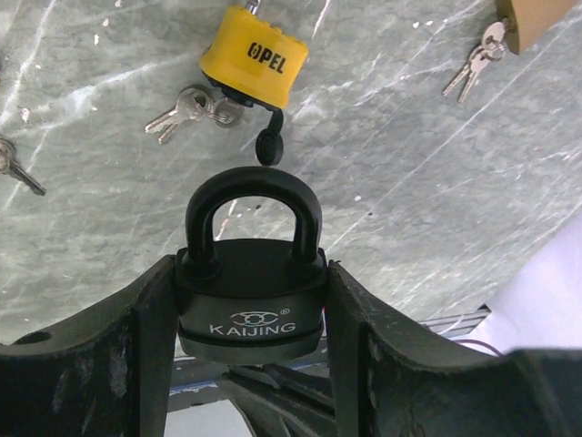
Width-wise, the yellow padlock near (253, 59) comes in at 1.8 inches.
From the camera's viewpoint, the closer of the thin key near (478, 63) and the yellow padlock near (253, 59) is the yellow padlock.
